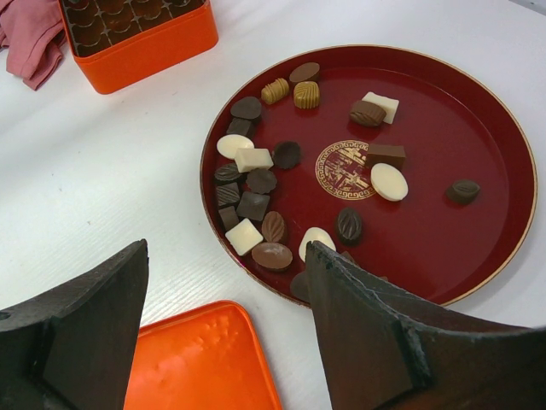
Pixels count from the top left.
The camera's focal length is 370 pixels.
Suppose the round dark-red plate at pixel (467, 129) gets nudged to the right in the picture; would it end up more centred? No.
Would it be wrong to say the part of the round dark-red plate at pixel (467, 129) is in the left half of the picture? Yes.
